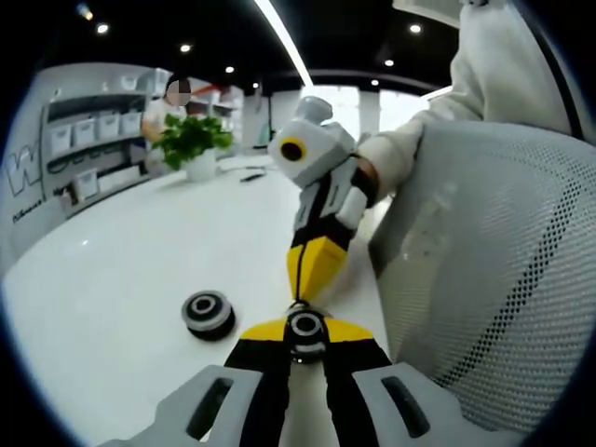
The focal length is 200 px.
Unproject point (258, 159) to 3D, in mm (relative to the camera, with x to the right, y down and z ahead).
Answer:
(-320, -500, 1342)

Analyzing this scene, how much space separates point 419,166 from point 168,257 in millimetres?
352

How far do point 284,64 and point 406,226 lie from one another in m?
4.973

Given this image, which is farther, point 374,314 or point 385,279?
point 385,279

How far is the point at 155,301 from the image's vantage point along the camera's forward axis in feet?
0.495

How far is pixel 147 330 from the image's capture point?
11.7 centimetres

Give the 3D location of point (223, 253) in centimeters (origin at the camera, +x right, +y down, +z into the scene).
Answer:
(-10.2, 3.3, 24.1)

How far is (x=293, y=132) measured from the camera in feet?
0.574

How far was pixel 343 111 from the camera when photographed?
14.519ft

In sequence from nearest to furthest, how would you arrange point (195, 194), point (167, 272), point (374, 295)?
1. point (374, 295)
2. point (167, 272)
3. point (195, 194)

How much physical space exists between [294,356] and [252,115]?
214.37 inches

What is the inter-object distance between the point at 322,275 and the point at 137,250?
29.4 centimetres

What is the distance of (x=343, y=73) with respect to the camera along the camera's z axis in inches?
137.01

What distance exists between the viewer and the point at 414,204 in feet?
0.651

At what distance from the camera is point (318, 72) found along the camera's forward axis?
3590 mm

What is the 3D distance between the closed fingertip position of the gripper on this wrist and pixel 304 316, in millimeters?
5

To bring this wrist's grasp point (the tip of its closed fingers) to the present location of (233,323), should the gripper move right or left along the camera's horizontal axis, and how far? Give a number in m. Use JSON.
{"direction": "left", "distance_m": 0.060}

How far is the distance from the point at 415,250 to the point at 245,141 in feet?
17.503

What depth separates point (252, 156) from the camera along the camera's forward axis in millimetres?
1587

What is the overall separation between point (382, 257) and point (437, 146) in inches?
5.92

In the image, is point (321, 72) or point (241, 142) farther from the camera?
point (241, 142)

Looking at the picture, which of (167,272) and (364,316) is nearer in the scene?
(364,316)

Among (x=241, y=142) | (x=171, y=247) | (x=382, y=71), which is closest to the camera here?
(x=171, y=247)

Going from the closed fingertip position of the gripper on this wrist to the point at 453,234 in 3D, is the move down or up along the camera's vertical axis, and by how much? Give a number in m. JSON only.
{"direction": "up", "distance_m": 0.054}

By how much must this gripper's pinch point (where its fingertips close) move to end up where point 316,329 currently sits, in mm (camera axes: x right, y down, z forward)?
(5, 4, -4)

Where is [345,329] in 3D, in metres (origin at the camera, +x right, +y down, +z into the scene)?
(0.022, 0.053, 0.092)

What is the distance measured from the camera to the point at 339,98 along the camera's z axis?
4.303m
